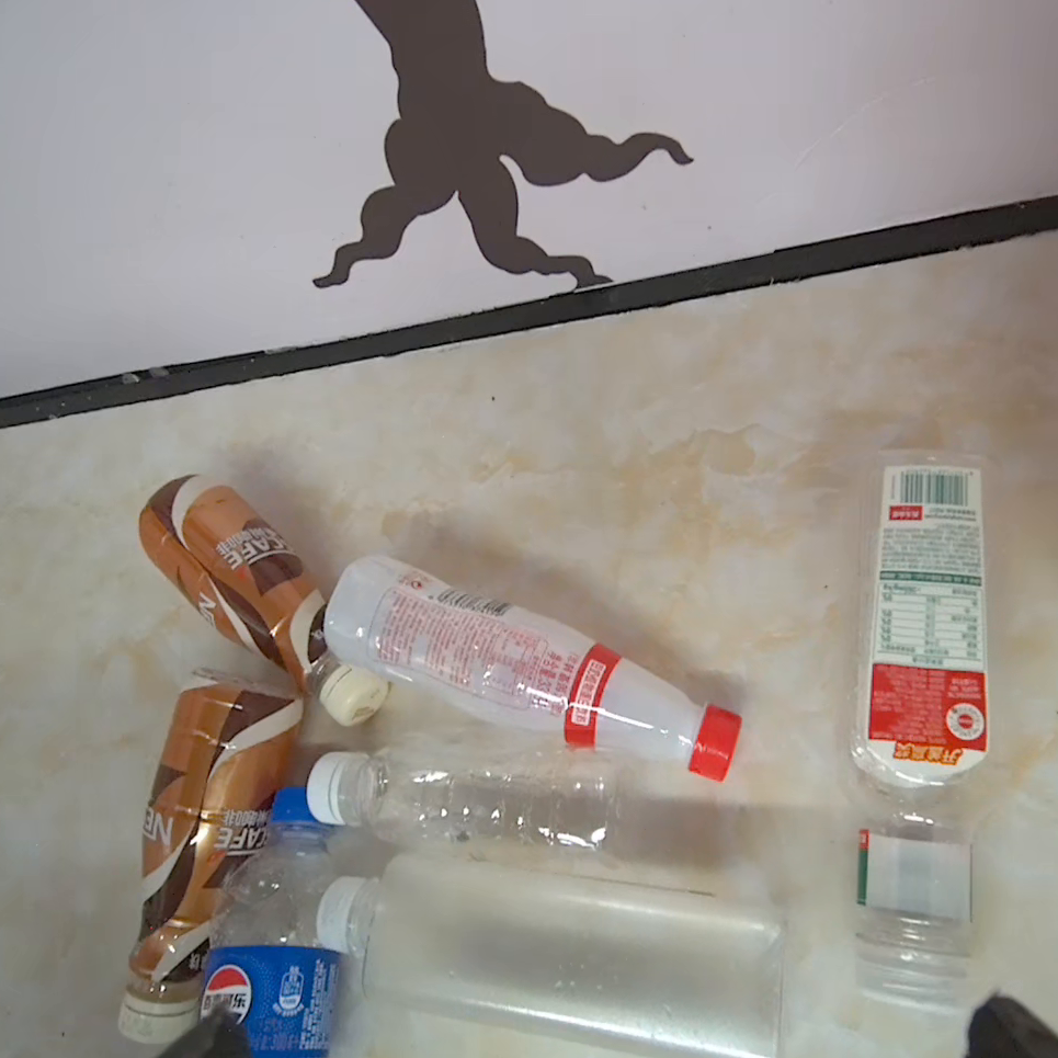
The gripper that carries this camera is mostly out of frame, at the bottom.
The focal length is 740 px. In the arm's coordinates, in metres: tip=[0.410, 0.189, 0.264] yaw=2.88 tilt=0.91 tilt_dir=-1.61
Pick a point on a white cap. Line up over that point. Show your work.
White cap: at (333, 768)
Going straight down, the gripper lands at: (754, 990)
Gap right in the image ≈ -0.188 m
Gap up in the image ≈ 0.091 m
Image right, in the arm's axes = (cos(yaw), sin(yaw)) = (cos(2.88), sin(2.88)) = (-0.966, 0.259)
Image up, in the arm's axes = (-sin(yaw), cos(yaw)) = (-0.259, -0.966)
Move = gap right · image right + gap up · image up = -0.188 · (-0.966, 0.259) + 0.091 · (-0.259, -0.966) = (0.158, -0.137) m
New position = tip + move = (0.410, 0.189) + (0.158, -0.137) = (0.568, 0.052) m
Length of the move = √(0.158² + (-0.137)²) = 0.209 m
Lined up before the move (within 0.02 m)? 0.209 ≥ 0.02, so no
